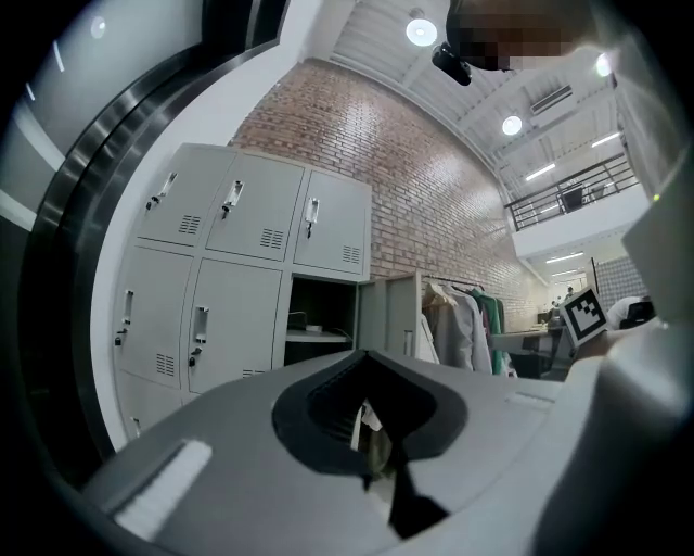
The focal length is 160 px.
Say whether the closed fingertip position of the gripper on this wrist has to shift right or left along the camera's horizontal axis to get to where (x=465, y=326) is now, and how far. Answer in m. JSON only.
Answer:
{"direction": "right", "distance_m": 0.691}

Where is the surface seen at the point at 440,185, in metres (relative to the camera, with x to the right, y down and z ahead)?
(1.137, -1.063, 1.732)

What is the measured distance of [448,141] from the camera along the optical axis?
217.7 centimetres

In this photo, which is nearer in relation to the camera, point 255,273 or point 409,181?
point 255,273

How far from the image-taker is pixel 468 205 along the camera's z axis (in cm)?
194.8

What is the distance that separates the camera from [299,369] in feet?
0.250

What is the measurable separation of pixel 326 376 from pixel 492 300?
1.490m

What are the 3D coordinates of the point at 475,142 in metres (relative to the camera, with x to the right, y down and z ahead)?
(2.862, -2.902, 2.557)

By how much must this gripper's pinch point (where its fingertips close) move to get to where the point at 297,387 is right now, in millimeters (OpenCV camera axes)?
(-30, -3, -49)

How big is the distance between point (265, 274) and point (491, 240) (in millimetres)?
3080

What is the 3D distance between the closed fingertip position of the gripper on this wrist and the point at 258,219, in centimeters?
54.7

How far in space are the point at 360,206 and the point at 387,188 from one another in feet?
2.895

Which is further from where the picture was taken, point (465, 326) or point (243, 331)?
point (465, 326)

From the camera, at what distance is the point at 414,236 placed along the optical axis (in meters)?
1.392

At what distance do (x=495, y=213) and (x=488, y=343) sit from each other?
2.796 meters

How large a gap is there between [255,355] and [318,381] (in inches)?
19.12

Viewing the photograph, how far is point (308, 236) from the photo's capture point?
0.559 m

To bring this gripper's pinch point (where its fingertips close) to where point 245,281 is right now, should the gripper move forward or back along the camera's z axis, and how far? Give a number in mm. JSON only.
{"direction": "forward", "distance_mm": 342}

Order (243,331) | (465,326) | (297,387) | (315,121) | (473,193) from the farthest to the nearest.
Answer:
1. (473,193)
2. (315,121)
3. (465,326)
4. (243,331)
5. (297,387)

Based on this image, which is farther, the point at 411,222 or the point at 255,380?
the point at 411,222

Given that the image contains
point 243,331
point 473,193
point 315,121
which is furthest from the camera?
point 473,193

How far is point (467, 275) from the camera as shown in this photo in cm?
166.9

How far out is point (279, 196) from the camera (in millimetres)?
543

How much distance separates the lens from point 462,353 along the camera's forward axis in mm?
768

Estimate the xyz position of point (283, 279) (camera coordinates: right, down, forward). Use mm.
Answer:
(-208, 27, 501)

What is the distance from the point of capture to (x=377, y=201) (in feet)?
4.227

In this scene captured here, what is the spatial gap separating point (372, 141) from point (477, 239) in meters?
1.841
